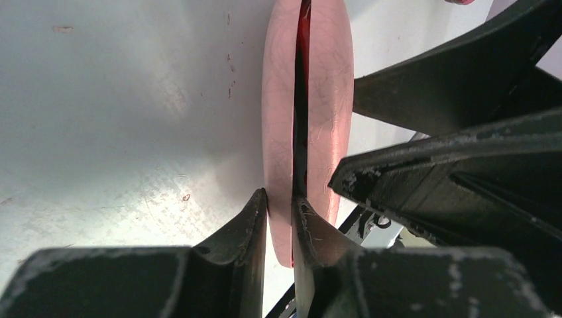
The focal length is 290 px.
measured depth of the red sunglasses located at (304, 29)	109 millimeters
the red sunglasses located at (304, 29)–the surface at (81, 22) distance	73 millimeters
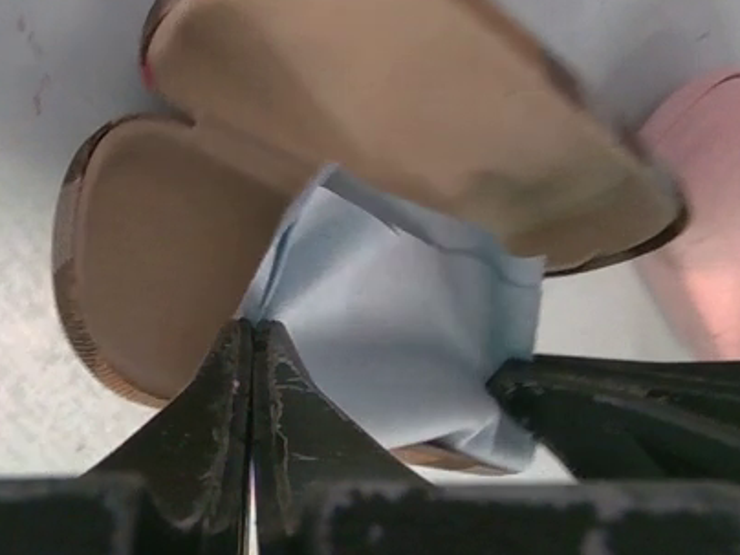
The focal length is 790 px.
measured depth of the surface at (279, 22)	144 millimeters
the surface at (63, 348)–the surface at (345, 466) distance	120 millimeters
